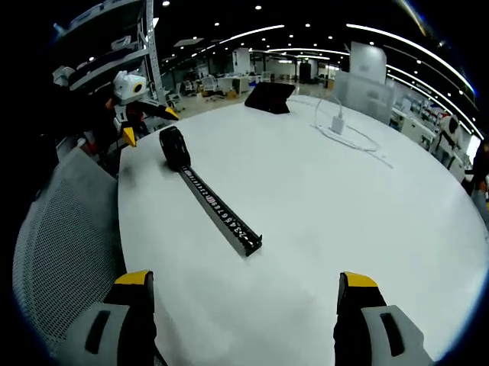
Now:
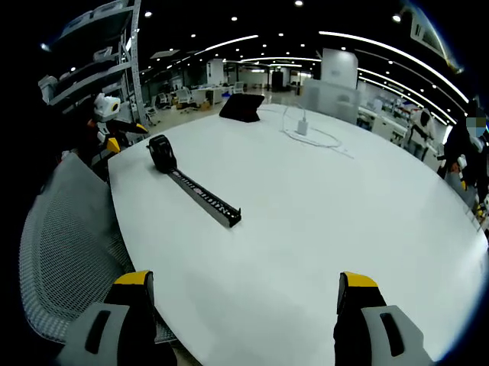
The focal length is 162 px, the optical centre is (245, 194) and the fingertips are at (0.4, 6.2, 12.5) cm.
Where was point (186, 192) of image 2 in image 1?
[196, 194]
